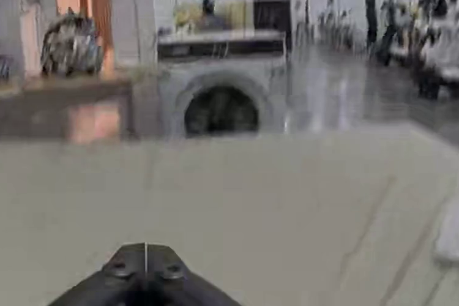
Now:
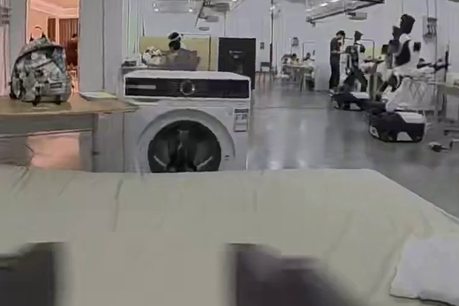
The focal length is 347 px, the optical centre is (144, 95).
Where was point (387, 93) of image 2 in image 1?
[426, 49]
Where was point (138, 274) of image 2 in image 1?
[173, 242]
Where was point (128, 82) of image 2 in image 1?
[161, 50]
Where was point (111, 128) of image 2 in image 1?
[146, 97]
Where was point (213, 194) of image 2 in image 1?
[251, 156]
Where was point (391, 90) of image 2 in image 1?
[430, 46]
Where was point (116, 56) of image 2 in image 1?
[150, 26]
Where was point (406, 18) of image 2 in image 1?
out of view
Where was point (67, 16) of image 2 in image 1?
out of view
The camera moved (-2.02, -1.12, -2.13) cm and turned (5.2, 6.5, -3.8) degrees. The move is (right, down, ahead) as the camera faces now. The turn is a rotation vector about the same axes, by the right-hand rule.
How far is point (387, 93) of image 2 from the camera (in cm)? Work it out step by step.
Same point in image 1: (426, 49)
Lens distortion: too large to triangulate
Depth by eye ≈ 351.8 cm
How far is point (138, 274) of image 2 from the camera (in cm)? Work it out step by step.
Same point in image 1: (173, 242)
Lens distortion: too large to triangulate
Depth by eye ≈ 54.8 cm
